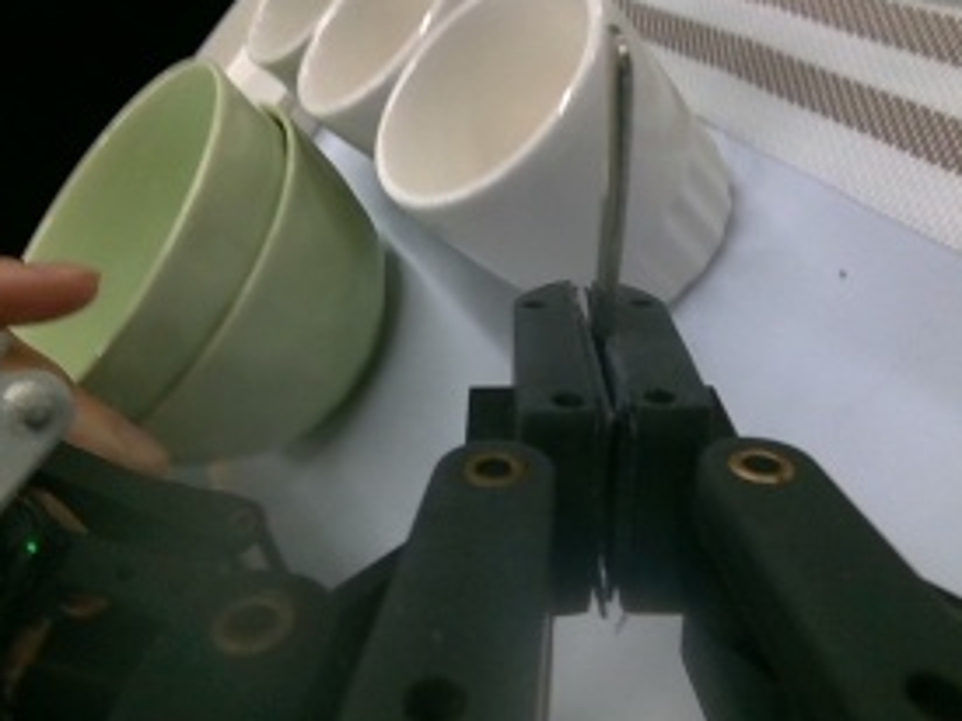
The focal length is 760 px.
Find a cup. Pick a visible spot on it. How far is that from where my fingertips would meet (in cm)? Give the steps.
Where the fingertips would meet: pixel (576, 342), depth ~ 11.2 cm
Cup: pixel (508, 113), depth ~ 19.6 cm
Ahead = object depth - fingertip depth = 19.6 - 11.2 = 8.4 cm
Right of the fingertips ~ -1.1 cm
Down from the fingertips ~ -5.4 cm
Total distance = sqrt(ahead**2 + right**2 + down**2) = sqrt(8.4**2 + (-1.1)**2 + (-5.4)**2) = 10.0 cm
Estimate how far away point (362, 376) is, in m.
0.26
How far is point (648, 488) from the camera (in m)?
0.09
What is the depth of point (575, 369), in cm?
9.4
